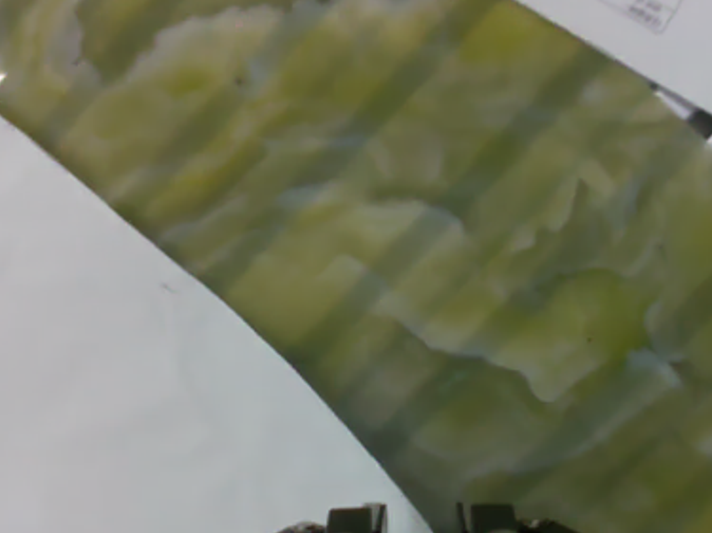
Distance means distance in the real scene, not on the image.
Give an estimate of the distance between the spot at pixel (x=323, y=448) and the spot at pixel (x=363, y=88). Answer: 12 centimetres
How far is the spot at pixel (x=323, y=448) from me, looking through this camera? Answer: 29 centimetres
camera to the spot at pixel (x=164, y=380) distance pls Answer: 30 centimetres
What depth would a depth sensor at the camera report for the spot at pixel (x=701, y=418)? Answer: 26 centimetres
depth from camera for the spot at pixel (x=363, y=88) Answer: 29 centimetres
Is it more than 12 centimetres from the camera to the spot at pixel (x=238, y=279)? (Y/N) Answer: Y
